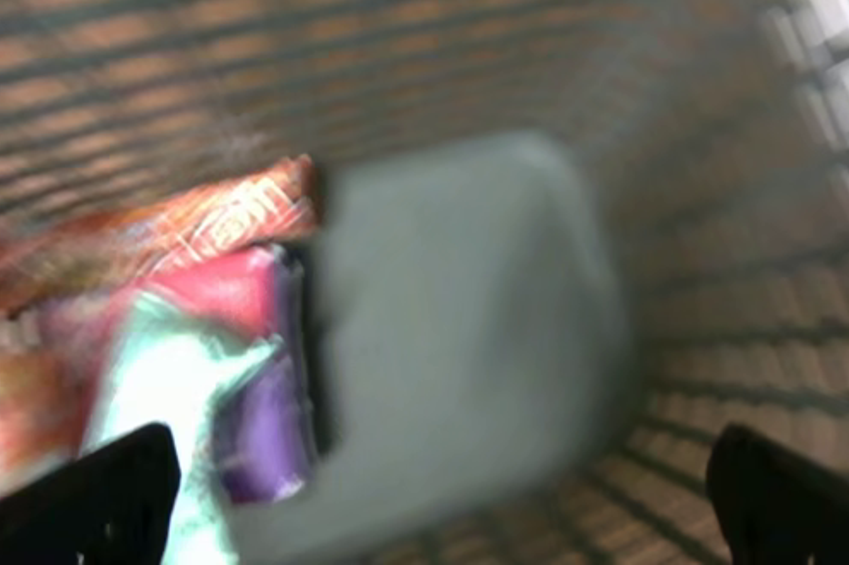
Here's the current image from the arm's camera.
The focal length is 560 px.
Q: The red snack packet at column 105, row 249, left or right of the fingertips, and how much? [millimeters] Number only. Count right as positive.
A: -187
Q: From the fingertips, how far forward (along the gripper axis) is the red snack packet at column 105, row 249? [millimeters] Number only.
A: 206
